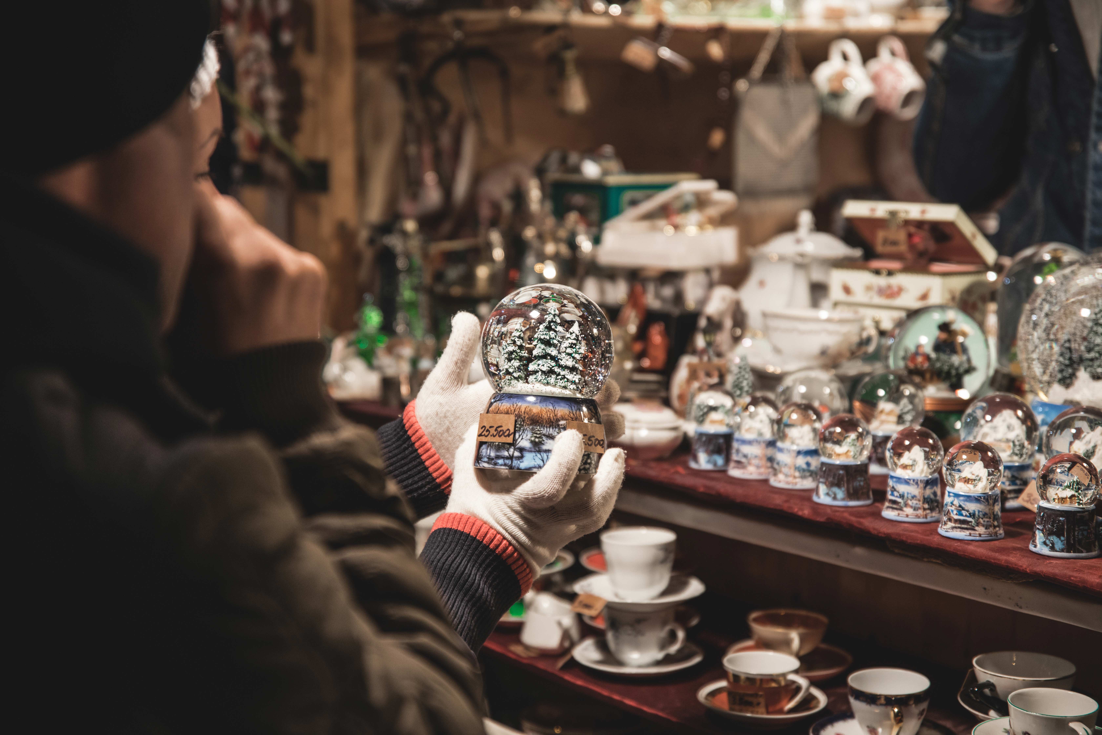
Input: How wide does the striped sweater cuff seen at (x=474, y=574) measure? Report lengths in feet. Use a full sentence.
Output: A grasp on the striped sweater cuff seen at (x=474, y=574) requires a jaw opening of about 0.3 feet.
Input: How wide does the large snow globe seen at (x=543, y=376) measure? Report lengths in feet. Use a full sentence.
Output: A grasp on the large snow globe seen at (x=543, y=376) requires a jaw opening of about 0.3 feet.
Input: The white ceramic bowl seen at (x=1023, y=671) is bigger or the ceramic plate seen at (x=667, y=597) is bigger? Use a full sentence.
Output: Physically, out of the ceramic plate seen at (x=667, y=597) and the white ceramic bowl seen at (x=1023, y=671), the larger is the ceramic plate.
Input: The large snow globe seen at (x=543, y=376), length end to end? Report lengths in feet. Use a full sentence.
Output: Measured along its longest side, the large snow globe seen at (x=543, y=376) is about 0.5 feet.
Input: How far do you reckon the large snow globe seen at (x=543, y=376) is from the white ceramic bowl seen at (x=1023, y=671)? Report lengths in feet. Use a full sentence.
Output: The vector from the large snow globe seen at (x=543, y=376) to the white ceramic bowl seen at (x=1023, y=671) has a length of 1.8 feet.
